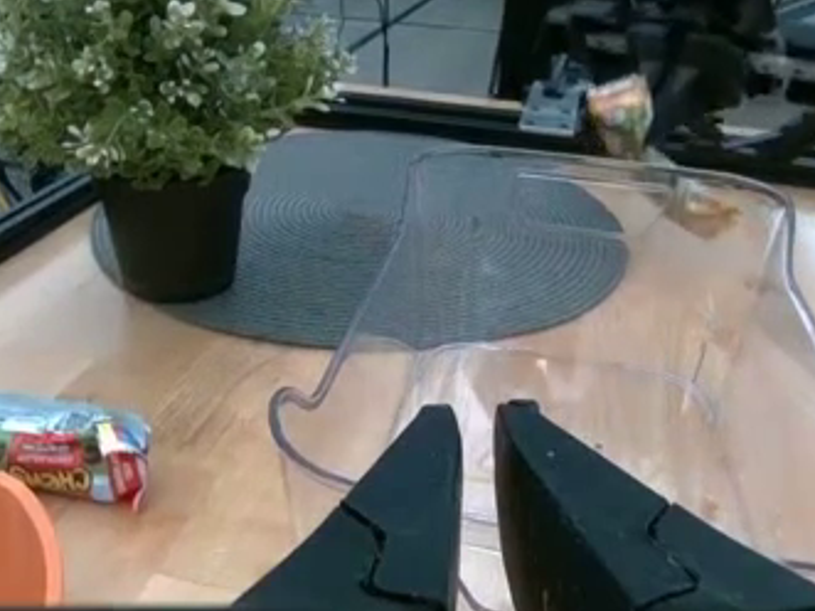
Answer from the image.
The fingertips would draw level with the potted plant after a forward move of 0.28 m.
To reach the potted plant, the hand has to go left.
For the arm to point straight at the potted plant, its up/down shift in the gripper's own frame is 0.04 m up.
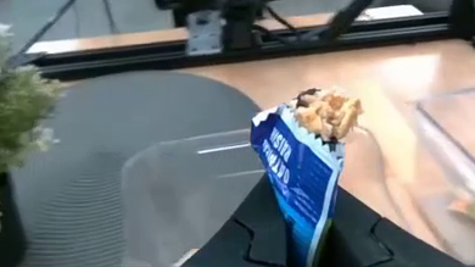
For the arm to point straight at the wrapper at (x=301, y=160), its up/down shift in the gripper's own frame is 0.02 m up.
